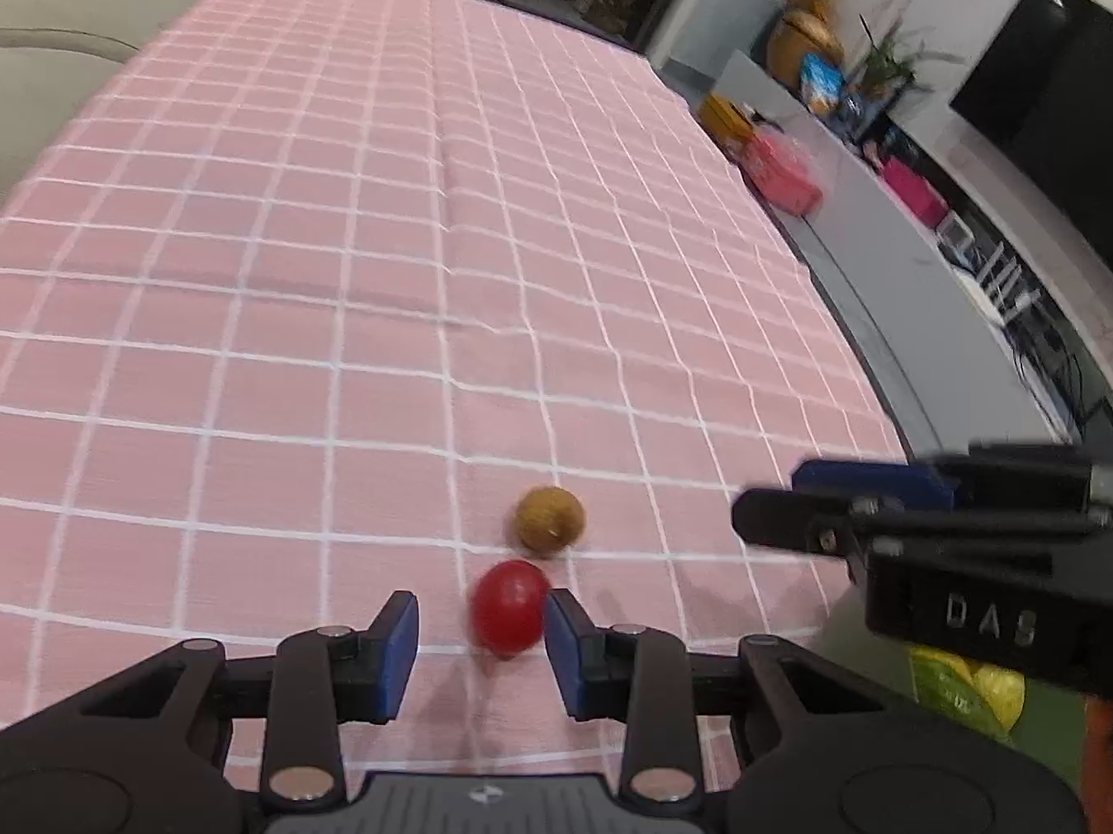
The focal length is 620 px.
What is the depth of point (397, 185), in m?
0.335
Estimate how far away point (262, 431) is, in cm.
21.6
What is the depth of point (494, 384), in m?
0.268
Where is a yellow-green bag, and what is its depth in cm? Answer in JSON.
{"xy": [968, 688], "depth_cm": 14.5}
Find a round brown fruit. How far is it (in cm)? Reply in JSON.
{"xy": [548, 520], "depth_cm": 21.6}
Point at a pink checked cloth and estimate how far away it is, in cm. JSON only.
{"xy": [315, 279], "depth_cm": 26.9}
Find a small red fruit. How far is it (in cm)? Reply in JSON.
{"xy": [505, 608], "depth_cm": 19.0}
